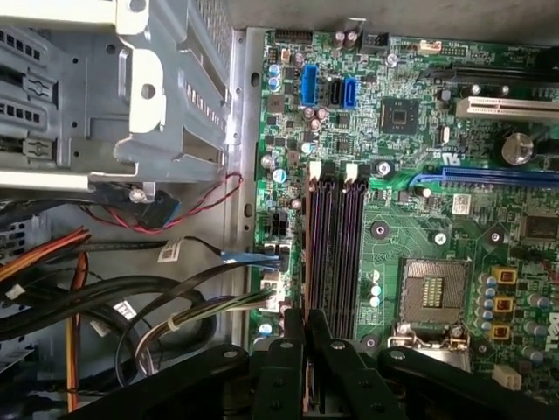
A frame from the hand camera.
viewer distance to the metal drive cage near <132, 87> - 7.3 centimetres
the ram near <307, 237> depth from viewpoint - 21.3 centimetres
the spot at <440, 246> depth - 22.1 centimetres
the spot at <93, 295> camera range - 17.4 centimetres
